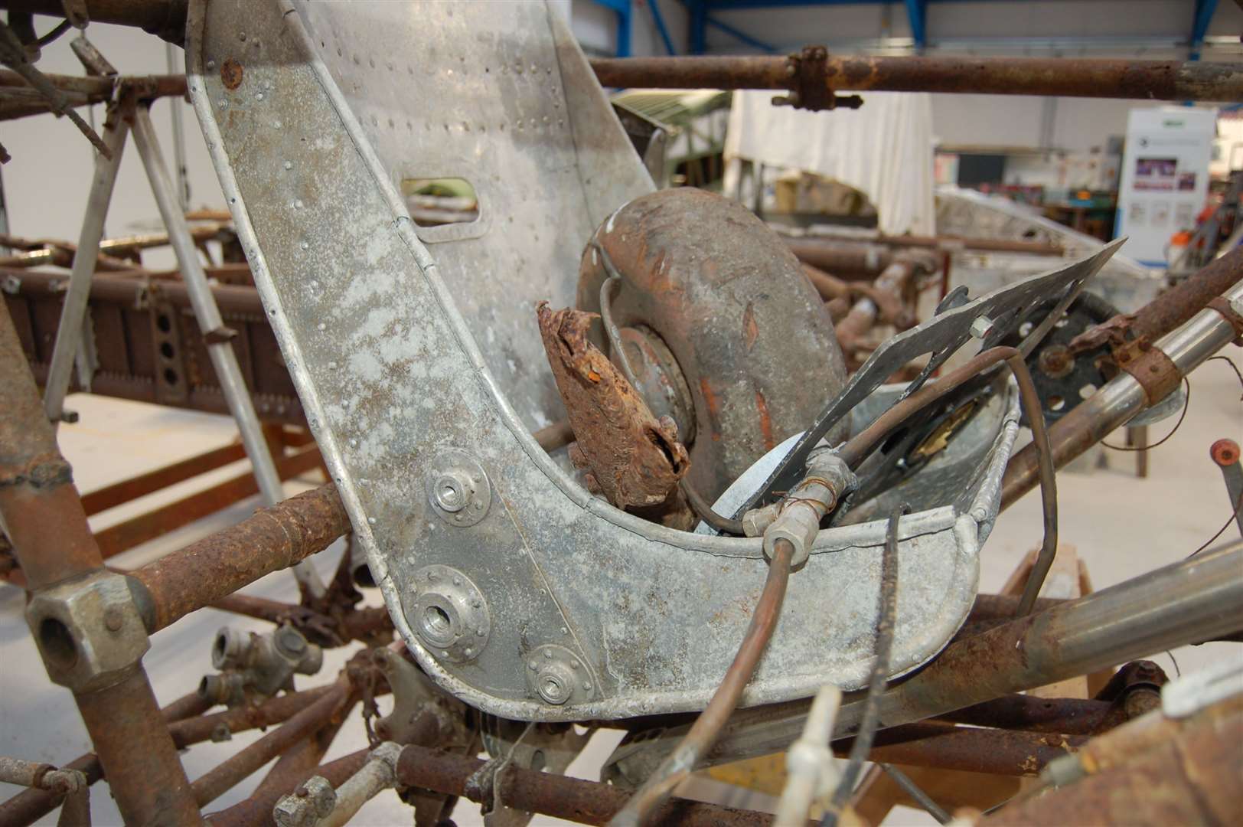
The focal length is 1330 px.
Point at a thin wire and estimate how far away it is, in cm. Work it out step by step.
Pixel: (875, 675)
Endpoints: (833, 826), (905, 505)
Size in pixels = √((905 - 833)² + (826 - 505)²) = 329 px
Real size ≈ 22.2 cm
Depth = focal length × real size / size in pixels = 1330 × 22.2 / 329 = 89.7 cm
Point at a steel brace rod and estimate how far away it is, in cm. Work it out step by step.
Pixel: (214, 328)
Endpoints: (135, 109), (311, 593)
Size in pixels = √((311 - 135)² + (593 - 109)²) = 515 px
Real size ≈ 71.7 cm
Depth = focal length × real size / size in pixels = 1330 × 71.7 / 515 = 185.2 cm
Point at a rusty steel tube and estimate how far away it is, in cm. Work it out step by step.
Pixel: (719, 701)
Endpoints: (639, 825), (793, 546)
Size in pixels = √((793 - 639)² + (825 - 546)²) = 319 px
Real size ≈ 21.8 cm
Depth = focal length × real size / size in pixels = 1330 × 21.8 / 319 = 90.9 cm
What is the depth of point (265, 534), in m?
1.14
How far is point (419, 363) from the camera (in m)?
1.17
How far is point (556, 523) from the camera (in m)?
1.15
